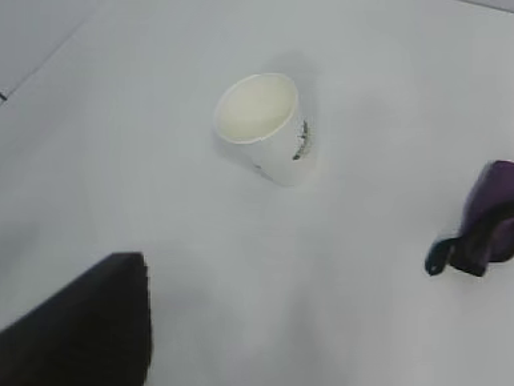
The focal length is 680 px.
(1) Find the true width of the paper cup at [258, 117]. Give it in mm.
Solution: 73
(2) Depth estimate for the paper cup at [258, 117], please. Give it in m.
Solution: 0.665
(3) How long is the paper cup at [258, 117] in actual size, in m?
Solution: 0.110
